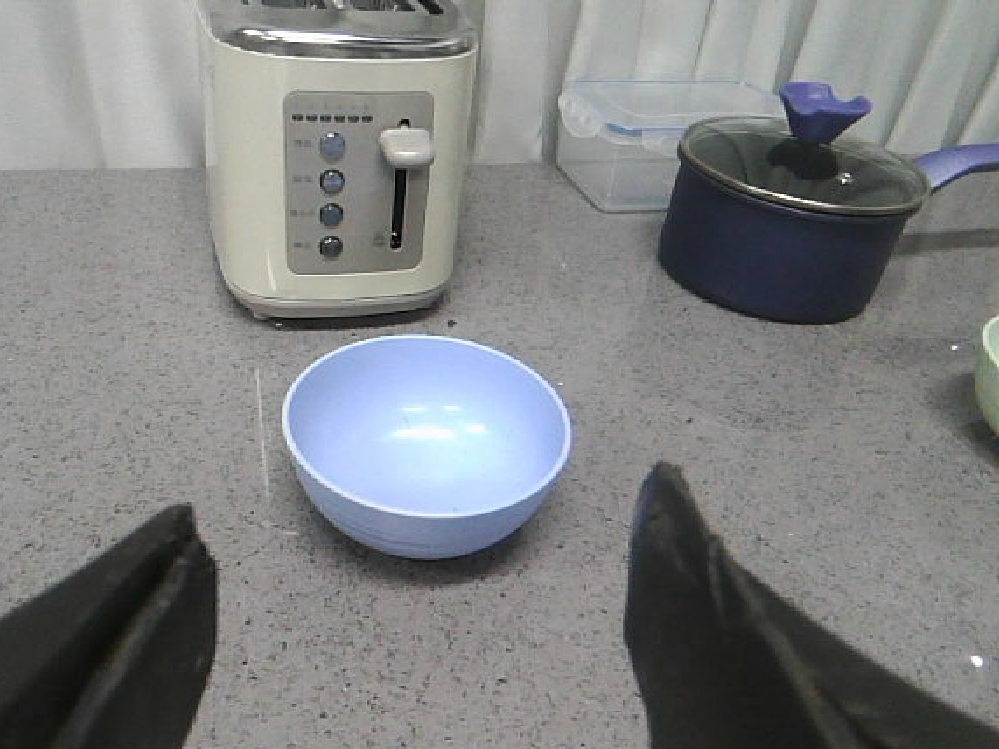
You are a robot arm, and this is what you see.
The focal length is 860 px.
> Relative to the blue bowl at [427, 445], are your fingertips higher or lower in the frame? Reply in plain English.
The fingertips are lower in the frame.
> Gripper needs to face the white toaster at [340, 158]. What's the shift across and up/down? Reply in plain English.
49 mm to the left and 22 mm up in the gripper's frame.
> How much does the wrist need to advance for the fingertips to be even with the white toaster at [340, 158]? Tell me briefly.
394 mm along the approach axis.
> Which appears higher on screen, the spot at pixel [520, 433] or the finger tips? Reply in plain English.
The spot at pixel [520, 433] is higher in the frame.
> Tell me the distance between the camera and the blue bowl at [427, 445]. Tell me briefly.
453 mm, roughly.
